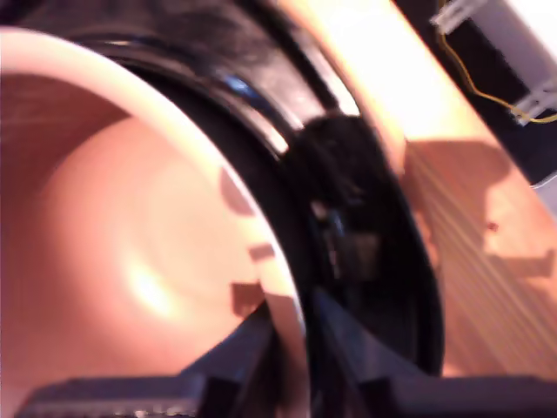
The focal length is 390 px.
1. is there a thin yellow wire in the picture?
yes, there's one near the top right corner.
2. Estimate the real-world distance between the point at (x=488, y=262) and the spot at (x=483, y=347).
0.063 m
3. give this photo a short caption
close-up inside a round, pale container
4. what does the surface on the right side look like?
light, wood-like, with shadows
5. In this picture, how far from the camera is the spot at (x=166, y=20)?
0.134 m
